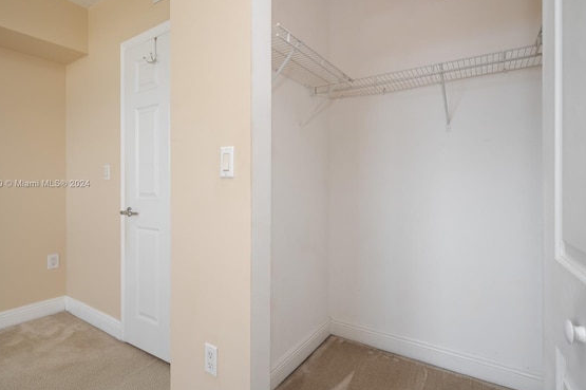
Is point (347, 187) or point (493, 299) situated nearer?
point (493, 299)

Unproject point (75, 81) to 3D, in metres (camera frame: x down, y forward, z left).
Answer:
(-1.04, 2.67, 1.99)

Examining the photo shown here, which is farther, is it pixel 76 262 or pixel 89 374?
pixel 76 262

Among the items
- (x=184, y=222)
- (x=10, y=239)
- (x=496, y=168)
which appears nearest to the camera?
(x=184, y=222)

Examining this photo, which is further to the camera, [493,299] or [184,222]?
[493,299]

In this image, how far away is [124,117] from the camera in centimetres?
227

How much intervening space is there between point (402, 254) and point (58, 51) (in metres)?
3.22

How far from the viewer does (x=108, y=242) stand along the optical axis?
8.01ft

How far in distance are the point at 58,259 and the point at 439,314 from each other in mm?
3264

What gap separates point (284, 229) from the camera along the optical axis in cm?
190

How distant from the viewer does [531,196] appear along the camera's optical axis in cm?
168

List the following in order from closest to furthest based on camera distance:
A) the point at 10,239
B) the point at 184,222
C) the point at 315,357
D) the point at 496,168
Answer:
the point at 184,222 → the point at 496,168 → the point at 315,357 → the point at 10,239

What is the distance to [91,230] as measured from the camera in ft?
8.48

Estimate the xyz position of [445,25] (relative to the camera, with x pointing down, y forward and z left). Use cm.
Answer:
(-110, 188, -98)

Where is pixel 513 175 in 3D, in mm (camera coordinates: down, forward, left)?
(-113, 1724, -1286)

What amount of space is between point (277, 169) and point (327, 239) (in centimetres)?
84

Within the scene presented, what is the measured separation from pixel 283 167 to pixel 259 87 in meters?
0.78

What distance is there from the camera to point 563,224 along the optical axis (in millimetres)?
598

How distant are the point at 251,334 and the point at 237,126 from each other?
0.82 meters

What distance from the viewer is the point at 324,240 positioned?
7.65ft

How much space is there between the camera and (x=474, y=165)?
6.01ft

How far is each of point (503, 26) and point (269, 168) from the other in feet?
5.48

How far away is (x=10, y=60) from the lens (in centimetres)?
243
